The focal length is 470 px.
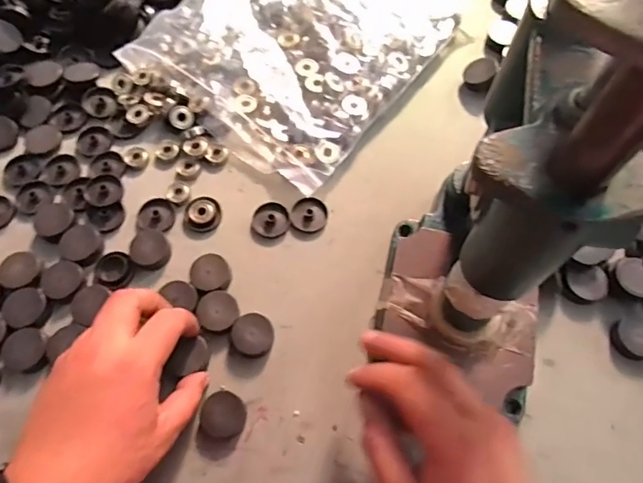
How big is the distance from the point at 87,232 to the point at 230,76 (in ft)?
0.657

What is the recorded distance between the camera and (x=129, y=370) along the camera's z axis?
0.928 feet

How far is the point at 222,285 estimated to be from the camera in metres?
0.390

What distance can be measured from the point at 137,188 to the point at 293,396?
9.12 inches

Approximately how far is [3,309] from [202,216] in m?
0.172

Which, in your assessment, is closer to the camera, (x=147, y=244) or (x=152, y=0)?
(x=147, y=244)

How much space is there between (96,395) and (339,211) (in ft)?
0.789

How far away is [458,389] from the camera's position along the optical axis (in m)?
0.266

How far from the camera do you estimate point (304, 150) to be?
0.440 metres

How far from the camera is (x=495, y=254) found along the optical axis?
244mm

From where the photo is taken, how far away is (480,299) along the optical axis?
292mm

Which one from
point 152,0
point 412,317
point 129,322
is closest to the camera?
point 129,322

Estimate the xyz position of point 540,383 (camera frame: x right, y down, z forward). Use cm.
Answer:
(17.0, 11.0, 36.8)

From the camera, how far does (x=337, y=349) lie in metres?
0.375

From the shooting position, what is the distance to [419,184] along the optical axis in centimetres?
42.8

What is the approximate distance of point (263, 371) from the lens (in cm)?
37.1

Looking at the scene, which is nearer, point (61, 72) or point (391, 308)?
point (391, 308)

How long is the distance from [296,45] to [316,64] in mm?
34

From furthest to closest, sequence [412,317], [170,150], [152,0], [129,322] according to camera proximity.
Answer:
[152,0] > [170,150] > [412,317] > [129,322]

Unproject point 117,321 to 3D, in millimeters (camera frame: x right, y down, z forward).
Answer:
(-132, 52, 307)

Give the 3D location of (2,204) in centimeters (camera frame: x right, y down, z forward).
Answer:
(-28.6, -3.3, 42.4)

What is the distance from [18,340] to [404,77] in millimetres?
407

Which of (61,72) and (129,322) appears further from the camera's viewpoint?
(61,72)
